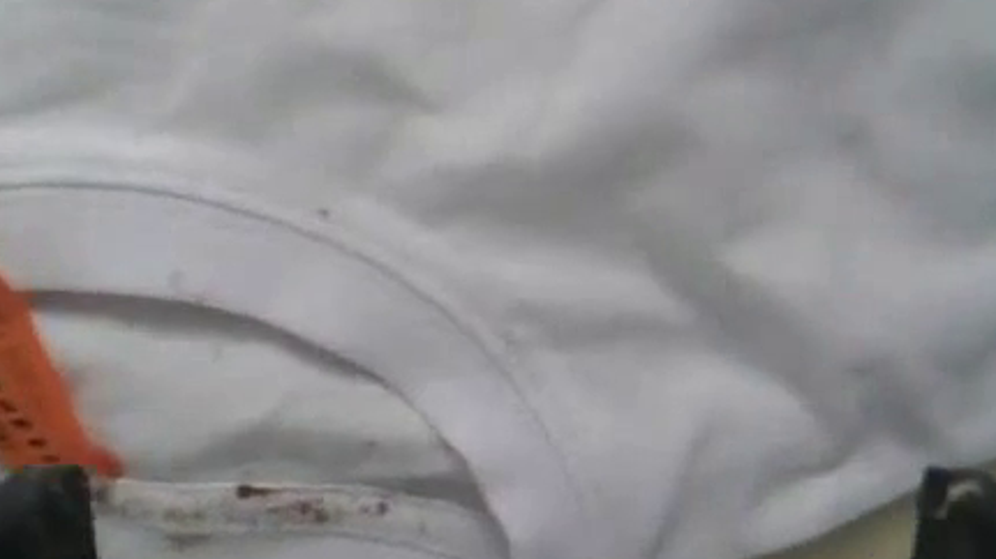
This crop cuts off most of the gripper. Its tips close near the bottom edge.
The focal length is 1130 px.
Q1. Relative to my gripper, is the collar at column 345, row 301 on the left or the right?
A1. Easy: left.

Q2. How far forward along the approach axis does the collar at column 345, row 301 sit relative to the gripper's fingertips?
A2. Around 0.092 metres to go.

